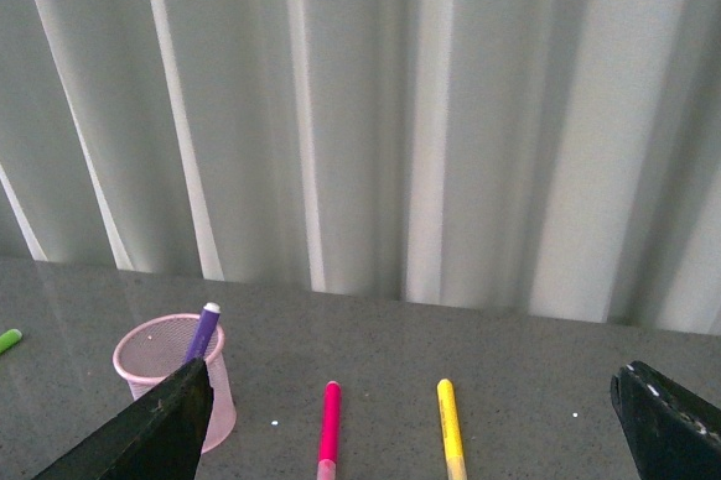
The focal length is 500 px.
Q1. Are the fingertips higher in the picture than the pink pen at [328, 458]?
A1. Yes.

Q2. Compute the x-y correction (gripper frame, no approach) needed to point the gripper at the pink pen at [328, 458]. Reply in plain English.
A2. Shift 4.0 cm to the left and 28.9 cm down.

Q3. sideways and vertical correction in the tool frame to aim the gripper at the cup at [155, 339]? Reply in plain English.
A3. In the gripper's frame, pointing the fingers straight at the cup at [155, 339] calls for a shift of 19.6 cm to the left and 20.9 cm down.

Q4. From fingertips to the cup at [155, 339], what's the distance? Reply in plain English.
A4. It measures 39.4 cm.

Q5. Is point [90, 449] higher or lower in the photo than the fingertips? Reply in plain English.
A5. In the photo, point [90, 449] appears lower than the fingertips.

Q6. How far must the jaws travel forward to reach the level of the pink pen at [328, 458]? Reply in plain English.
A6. The pink pen at [328, 458] is 20.9 cm ahead.

